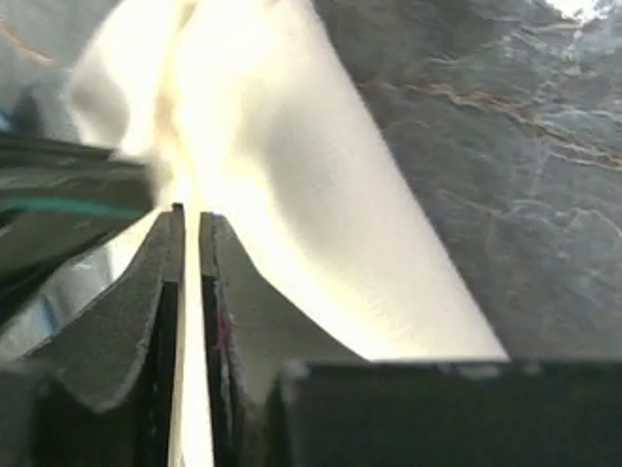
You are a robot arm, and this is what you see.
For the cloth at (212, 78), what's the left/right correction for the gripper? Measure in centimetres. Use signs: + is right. 0.4
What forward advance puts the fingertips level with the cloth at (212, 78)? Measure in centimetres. 3.3
